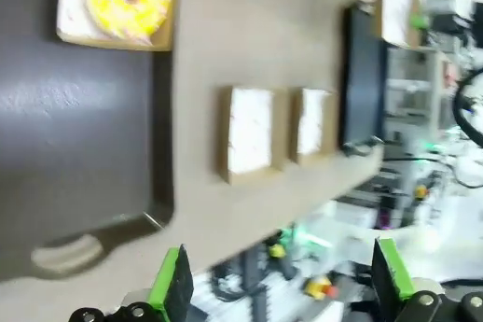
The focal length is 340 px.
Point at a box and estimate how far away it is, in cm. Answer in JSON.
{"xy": [251, 124], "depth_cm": 53.3}
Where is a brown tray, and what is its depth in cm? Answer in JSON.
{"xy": [75, 118], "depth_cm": 30.3}
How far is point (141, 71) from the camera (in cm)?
36.1
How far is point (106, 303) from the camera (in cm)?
34.9
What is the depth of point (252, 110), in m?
0.532
